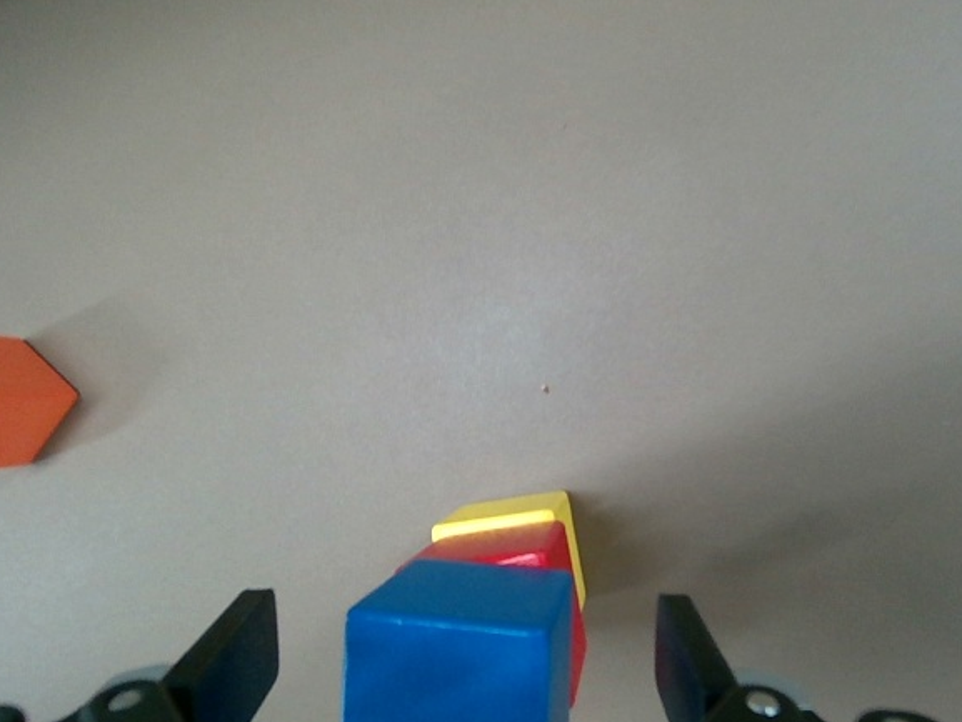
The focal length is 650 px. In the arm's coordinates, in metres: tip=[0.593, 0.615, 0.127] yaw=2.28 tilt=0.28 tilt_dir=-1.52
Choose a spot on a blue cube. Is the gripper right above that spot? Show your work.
Blue cube: at (459, 676)
Going straight down, the gripper lands at: (473, 610)
Error right in the image ≈ 0.001 m
Error up in the image ≈ -0.010 m
Image right, in the arm's axes = (cos(yaw), sin(yaw)) = (cos(2.28), sin(2.28)) = (-0.651, 0.759)
Image up, in the arm's axes = (-sin(yaw), cos(yaw)) = (-0.759, -0.651)
Move = error right × image right + error up × image up = 0.001 × (-0.651, 0.759) + (-0.010) × (-0.759, -0.651) = (0.007, 0.007) m
Goal = tip + move = (0.593, 0.615) + (0.007, 0.007) = (0.600, 0.622) m
Distance to move = √(0.007² + 0.007²) = 0.010 m
Lined up (within 0.02 m)? 0.010 < 0.02, so yes
